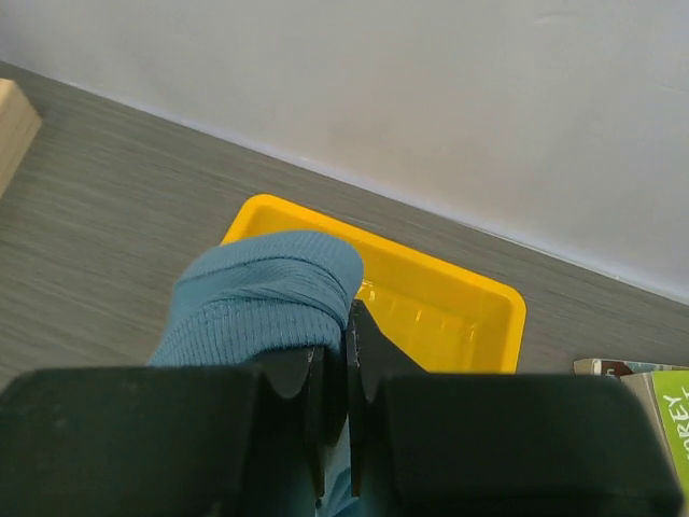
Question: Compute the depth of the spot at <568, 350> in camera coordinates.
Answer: Around 15.8 inches.

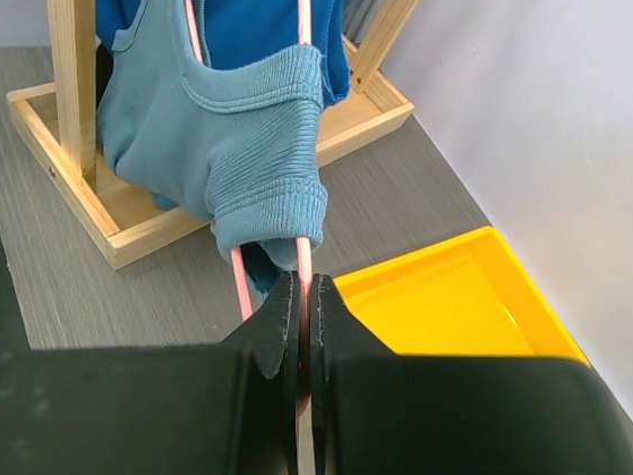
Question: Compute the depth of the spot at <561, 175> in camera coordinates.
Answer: Around 26.7 inches.

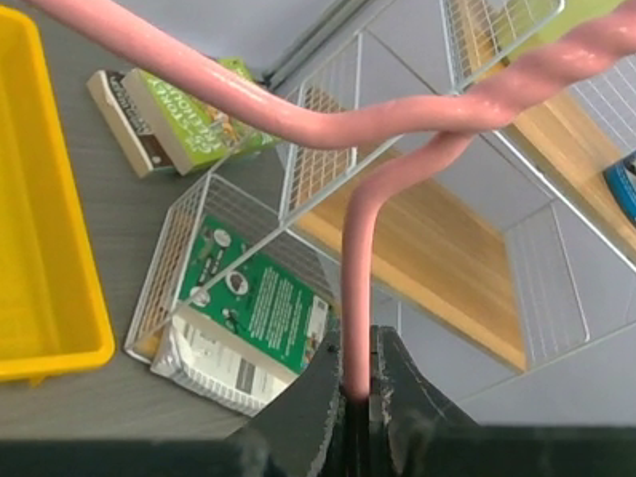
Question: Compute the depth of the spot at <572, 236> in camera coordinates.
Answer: Around 27.2 inches.

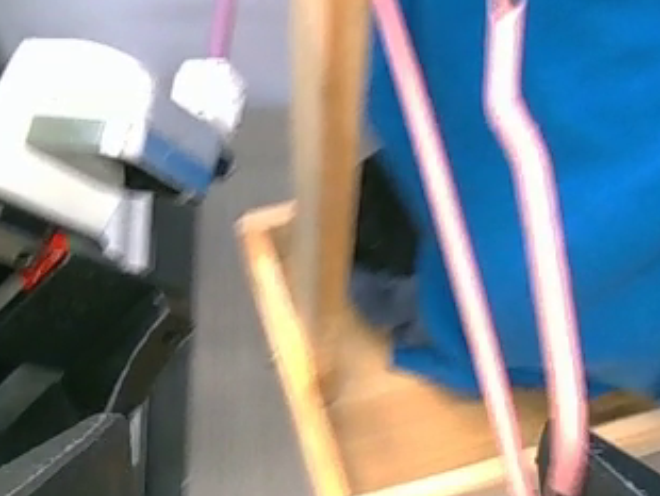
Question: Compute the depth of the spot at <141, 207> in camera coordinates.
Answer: Around 26.4 inches.

